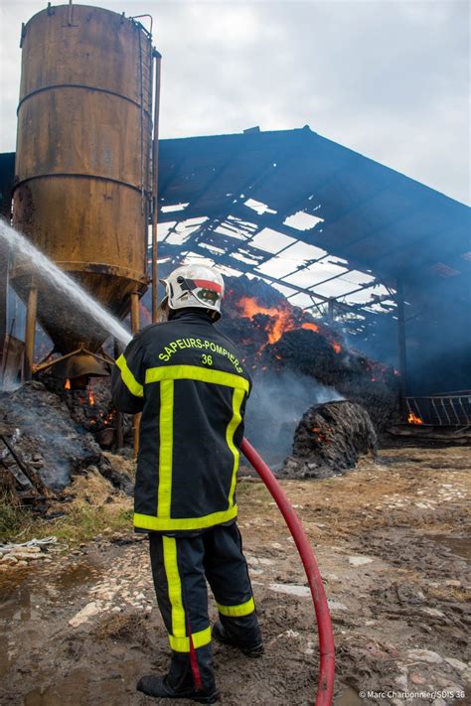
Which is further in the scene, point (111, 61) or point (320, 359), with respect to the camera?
point (320, 359)

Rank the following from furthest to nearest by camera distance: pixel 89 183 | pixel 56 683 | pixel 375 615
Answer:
1. pixel 89 183
2. pixel 375 615
3. pixel 56 683

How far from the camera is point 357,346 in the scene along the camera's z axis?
19.0 meters

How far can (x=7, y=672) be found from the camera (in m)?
1.88

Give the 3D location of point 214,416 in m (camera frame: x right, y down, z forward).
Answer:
(-0.09, 0.28, 1.99)

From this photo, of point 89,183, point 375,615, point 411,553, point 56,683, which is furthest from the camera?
point 89,183

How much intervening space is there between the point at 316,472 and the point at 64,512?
4270 mm

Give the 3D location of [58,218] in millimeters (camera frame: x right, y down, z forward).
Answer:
(-2161, -1635, 5543)

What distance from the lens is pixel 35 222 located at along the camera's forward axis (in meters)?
5.64

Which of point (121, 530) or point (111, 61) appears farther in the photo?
point (111, 61)

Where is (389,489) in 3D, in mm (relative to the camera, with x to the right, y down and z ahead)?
(2078, 1842, 6156)

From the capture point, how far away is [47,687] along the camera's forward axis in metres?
1.80

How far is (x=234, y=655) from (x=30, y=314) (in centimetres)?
465

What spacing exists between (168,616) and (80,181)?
5.19m

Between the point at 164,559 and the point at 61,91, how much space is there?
589 centimetres

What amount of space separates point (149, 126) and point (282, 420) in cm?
763

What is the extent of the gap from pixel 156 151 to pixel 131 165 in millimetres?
731

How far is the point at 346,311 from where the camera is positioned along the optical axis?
61.3 ft

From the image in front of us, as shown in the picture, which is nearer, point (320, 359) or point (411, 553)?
point (411, 553)

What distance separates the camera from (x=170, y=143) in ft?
28.6

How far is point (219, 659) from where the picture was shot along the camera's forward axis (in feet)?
6.70

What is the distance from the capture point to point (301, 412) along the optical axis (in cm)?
1212

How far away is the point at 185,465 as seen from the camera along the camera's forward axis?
186cm
